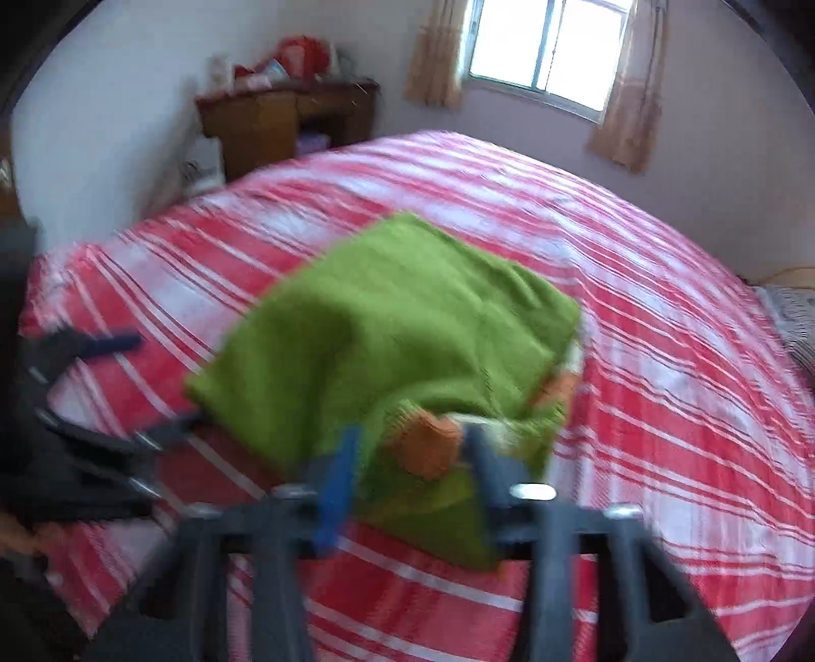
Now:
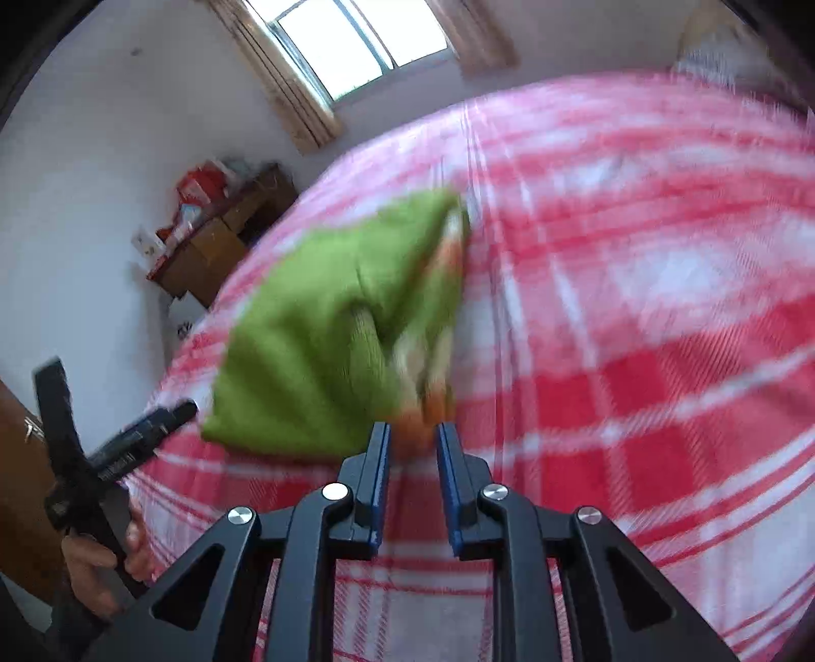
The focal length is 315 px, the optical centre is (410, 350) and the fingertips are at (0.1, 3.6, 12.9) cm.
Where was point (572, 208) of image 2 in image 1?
[643, 401]
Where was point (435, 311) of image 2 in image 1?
[532, 450]
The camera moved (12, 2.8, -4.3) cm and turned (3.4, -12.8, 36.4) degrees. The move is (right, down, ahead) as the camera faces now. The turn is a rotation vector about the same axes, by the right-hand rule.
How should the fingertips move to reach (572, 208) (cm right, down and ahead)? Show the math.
Same point in image 1: (643, 401)
Lens distortion: too large to triangulate
Estimated depth ~ 23.1 cm
Right of the camera ~ 14.4 cm
Down from the camera ~ -12.7 cm
From the fingertips = (right, down, depth) - fingertips = (14.4, -12.7, 23.1) - (0.1, 3.6, 12.9) = (14.3, -16.3, 10.2) cm
Would the fingertips close on that exact spot? no
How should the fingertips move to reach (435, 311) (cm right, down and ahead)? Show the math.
Same point in image 1: (532, 450)
Lens distortion: too large to triangulate
Estimated depth ~ 18.0 cm
Right of the camera = (x - centre x) * depth / focal length = (435 - 410) * 18.0 / 315 = 1.4 cm
Down from the camera = (y - centre y) * depth / focal length = (311 - 350) * 18.0 / 315 = -2.2 cm
From the fingertips = (right, down, depth) - fingertips = (1.4, -2.2, 18.0) - (0.1, 3.6, 12.9) = (1.3, -5.8, 5.1) cm
Would the fingertips close on that exact spot? no
